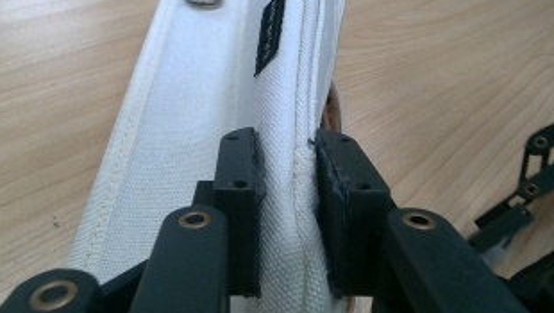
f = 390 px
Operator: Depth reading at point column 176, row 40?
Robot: 22.9 cm
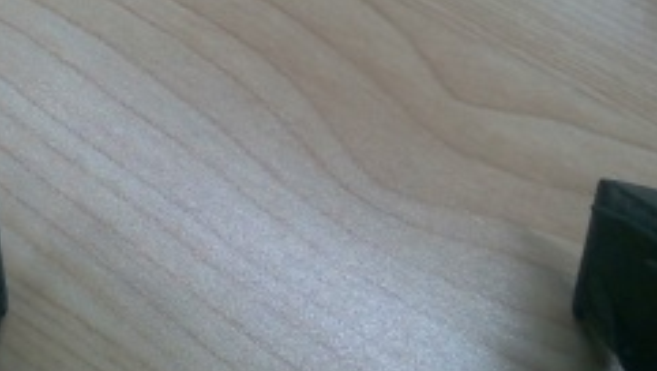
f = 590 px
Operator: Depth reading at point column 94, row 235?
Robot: 9.8 cm
